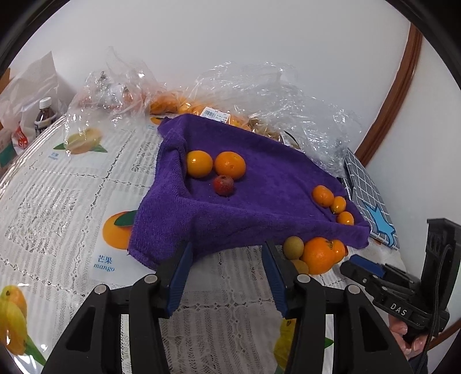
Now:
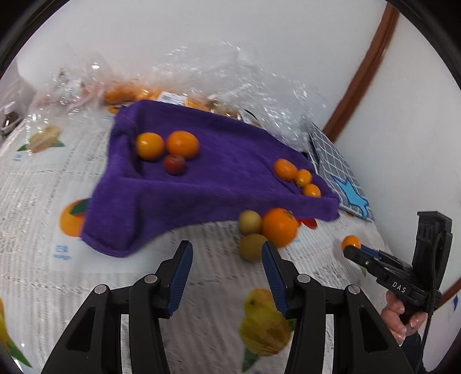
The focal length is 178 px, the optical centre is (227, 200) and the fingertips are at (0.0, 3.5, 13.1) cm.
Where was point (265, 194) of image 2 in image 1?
[305, 220]
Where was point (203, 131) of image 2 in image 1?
[246, 151]
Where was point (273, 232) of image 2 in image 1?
[313, 260]
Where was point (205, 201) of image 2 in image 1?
[253, 226]
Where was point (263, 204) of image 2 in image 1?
[305, 231]
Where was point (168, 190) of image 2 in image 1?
[221, 213]
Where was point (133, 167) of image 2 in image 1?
[184, 184]
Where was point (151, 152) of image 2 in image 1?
[200, 170]
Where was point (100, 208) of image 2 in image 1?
[149, 223]
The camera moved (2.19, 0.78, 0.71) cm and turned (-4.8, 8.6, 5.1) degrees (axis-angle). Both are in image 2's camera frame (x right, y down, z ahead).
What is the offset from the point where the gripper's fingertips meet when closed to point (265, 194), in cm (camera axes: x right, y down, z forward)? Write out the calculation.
Same point in image 1: (305, 220)
Lens distortion: too large to triangulate
Depth by eye ≈ 18.2 cm
Right of the camera = (x - centre x) × depth / focal length = (265 - 227) × 18.2 / 178 = 3.9 cm
Down from the camera = (y - centre y) × depth / focal length = (194 - 200) × 18.2 / 178 = -0.6 cm
Offset = (right, down, depth) - fingertips = (3.9, -0.6, 18.2) - (0.0, 3.5, 13.1) = (3.9, -4.1, 5.1) cm
If I closed now, would that point be between the fingertips? no
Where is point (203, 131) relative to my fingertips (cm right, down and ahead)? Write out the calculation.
Same point in image 1: (246, 151)
Lens distortion: too large to triangulate
Depth by eye ≈ 30.2 cm
Right of the camera ≈ -4.4 cm
Down from the camera ≈ -12.3 cm
Offset = (right, down, depth) - fingertips = (-4.4, -12.3, 30.2) - (0.0, 3.5, 13.1) = (-4.4, -15.8, 17.1) cm
If I closed now, would that point be between the fingertips? no
